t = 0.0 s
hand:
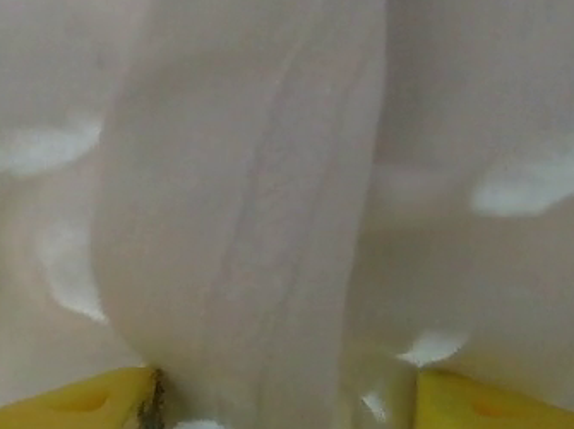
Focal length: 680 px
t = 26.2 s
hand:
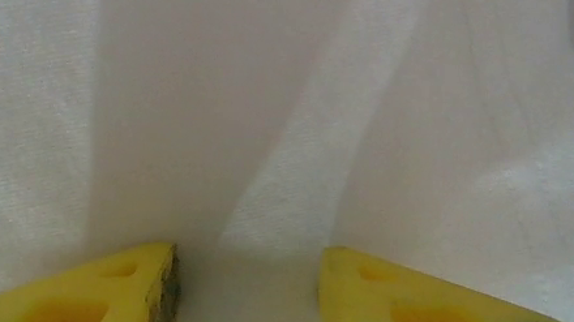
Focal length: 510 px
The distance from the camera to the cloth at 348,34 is four inches.
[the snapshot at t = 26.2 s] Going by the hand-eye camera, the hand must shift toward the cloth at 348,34 up.
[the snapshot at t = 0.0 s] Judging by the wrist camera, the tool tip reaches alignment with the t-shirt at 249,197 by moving up.
